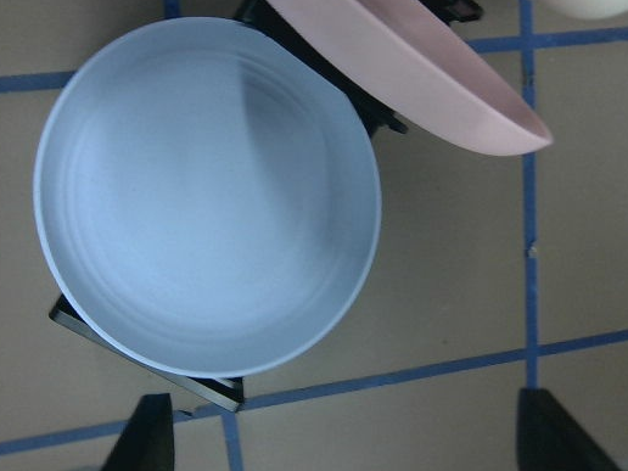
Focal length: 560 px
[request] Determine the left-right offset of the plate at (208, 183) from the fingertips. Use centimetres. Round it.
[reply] Left: 7 cm
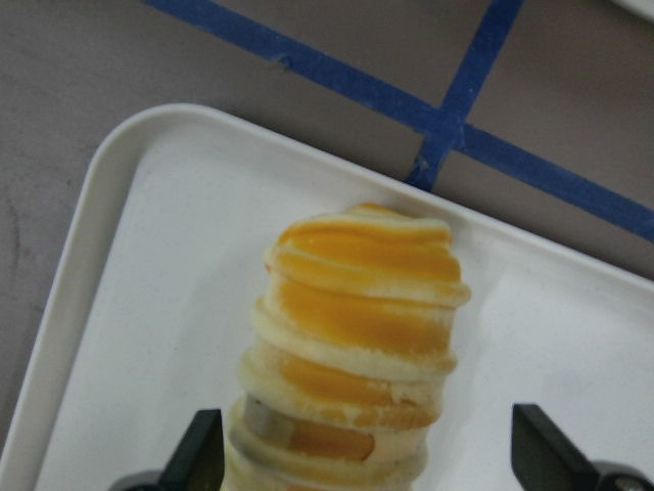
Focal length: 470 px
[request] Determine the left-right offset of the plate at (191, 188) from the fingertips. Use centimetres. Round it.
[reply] Left: 6 cm
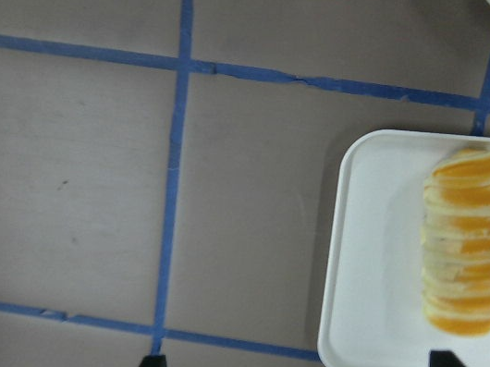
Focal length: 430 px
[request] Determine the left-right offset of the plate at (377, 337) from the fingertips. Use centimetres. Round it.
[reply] Right: 9 cm
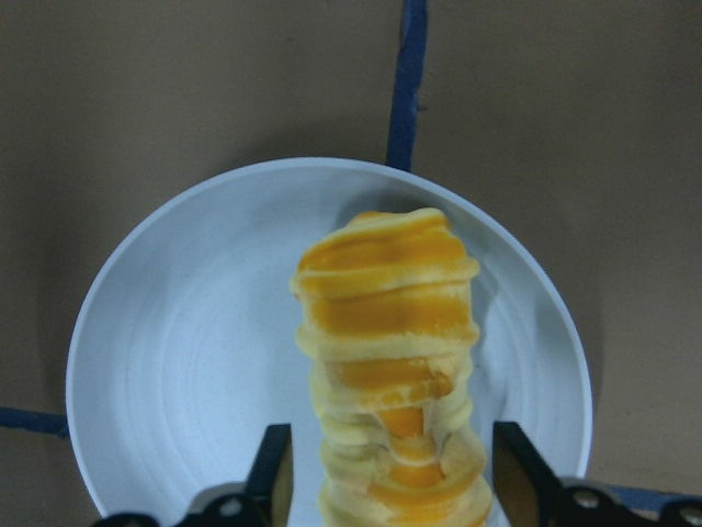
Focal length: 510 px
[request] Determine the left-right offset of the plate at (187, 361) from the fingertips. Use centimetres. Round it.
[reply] Left: 8 cm
